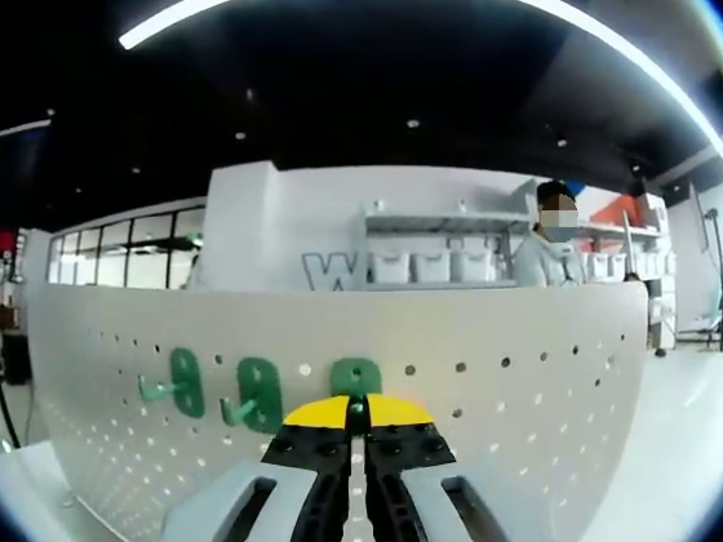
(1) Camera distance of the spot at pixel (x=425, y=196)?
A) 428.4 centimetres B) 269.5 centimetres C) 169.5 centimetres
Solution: B)
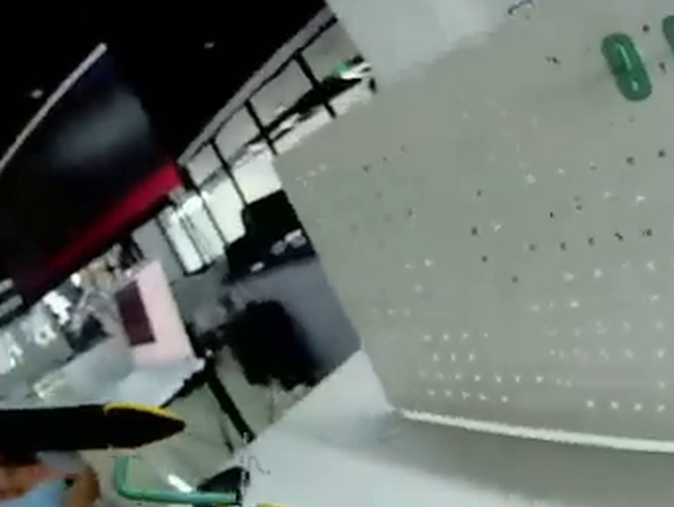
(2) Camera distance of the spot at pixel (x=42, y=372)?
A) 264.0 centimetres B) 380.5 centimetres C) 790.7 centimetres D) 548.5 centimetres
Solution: B)
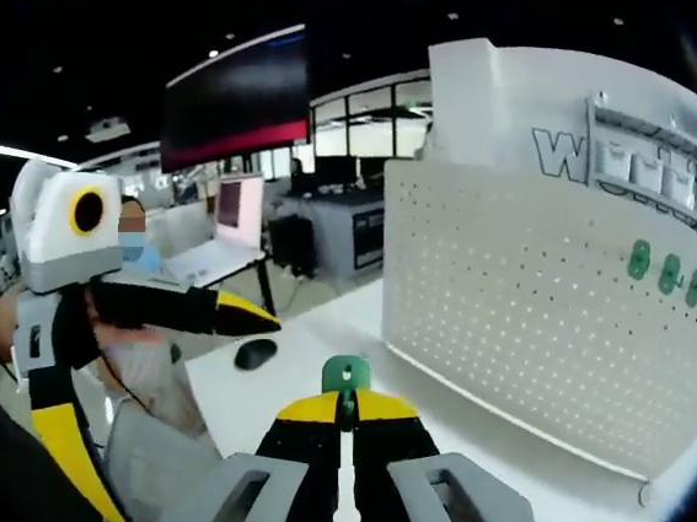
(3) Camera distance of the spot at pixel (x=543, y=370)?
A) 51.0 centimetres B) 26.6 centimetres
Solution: B)
